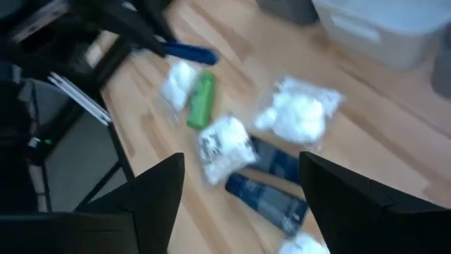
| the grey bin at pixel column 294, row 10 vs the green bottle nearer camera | The grey bin. |
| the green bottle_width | 3 cm. |
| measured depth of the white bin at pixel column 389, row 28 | 20 cm. |
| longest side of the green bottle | 10 cm. |
